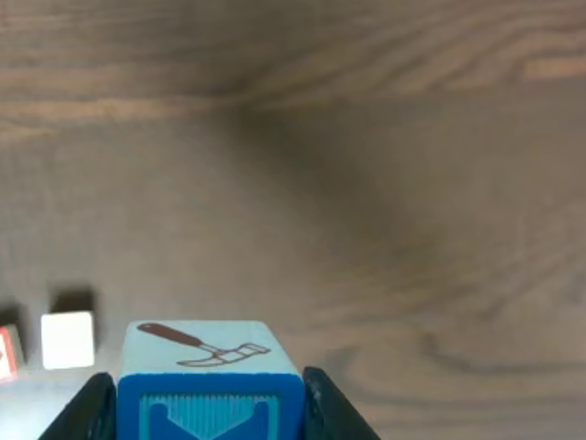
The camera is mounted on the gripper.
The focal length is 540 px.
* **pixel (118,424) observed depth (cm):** 7.6
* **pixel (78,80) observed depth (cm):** 36.5
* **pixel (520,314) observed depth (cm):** 43.6
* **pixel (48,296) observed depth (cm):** 34.0
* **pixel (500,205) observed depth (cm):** 44.4
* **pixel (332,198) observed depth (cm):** 40.7
